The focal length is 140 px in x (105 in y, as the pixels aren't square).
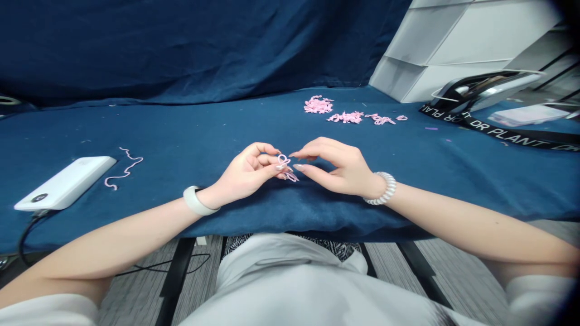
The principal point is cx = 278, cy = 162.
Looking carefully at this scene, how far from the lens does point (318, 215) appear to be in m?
0.22

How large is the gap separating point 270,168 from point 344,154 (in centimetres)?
9.5

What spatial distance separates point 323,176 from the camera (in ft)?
0.57

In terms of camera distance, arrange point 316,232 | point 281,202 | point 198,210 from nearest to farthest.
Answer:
point 198,210 < point 281,202 < point 316,232

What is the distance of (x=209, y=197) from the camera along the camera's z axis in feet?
0.60

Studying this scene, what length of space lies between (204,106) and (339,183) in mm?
623

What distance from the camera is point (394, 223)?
21.6cm

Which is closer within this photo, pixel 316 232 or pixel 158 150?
pixel 316 232

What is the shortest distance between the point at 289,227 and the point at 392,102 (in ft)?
2.06

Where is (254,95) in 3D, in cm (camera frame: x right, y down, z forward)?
(-10.0, -37.8, 60.4)

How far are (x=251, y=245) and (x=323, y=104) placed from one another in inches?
22.82

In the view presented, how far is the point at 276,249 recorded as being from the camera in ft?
0.98

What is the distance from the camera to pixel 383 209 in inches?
8.83

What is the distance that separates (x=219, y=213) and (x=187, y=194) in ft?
0.24

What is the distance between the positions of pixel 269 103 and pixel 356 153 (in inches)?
19.11

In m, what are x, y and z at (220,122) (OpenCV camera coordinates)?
(-0.183, -0.170, 0.452)

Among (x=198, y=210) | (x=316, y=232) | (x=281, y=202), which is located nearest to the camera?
(x=198, y=210)

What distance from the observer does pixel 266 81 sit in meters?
0.53

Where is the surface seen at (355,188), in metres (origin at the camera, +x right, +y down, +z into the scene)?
(0.095, 0.043, 0.175)

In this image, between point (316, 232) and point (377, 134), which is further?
point (377, 134)

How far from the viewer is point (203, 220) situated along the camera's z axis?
8.91 inches

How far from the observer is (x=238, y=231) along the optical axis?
214 millimetres
